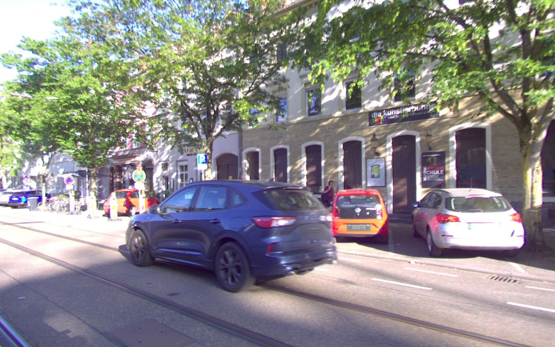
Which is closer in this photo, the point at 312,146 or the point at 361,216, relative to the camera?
the point at 361,216

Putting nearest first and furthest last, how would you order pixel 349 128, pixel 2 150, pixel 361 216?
1. pixel 361 216
2. pixel 349 128
3. pixel 2 150

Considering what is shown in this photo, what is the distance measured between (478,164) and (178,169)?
1944 centimetres

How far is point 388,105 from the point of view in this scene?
49.7 feet

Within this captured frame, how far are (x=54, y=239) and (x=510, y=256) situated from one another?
13.0m

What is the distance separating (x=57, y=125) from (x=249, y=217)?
2427 cm

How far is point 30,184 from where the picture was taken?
50008 millimetres

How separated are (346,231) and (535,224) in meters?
5.72

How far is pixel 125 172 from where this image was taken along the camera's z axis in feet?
102

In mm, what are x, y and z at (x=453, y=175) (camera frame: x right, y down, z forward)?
(6689, 92, 13382)

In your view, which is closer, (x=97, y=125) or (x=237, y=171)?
(x=237, y=171)

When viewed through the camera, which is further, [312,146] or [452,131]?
[312,146]

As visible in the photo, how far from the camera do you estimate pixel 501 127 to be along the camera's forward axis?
1241 cm

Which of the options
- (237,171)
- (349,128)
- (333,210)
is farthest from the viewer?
(237,171)

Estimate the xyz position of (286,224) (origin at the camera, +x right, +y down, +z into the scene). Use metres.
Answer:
(0.12, 0.62, 4.43)

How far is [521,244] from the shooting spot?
22.4 ft

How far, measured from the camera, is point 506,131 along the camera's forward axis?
12.3 m

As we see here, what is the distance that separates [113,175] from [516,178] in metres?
30.3

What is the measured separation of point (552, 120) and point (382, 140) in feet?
25.5

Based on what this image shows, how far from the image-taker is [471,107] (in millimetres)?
13037

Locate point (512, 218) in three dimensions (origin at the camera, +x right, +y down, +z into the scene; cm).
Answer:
(472, 88, 705)

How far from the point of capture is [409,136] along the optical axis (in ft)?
47.6

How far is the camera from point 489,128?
12.6 meters
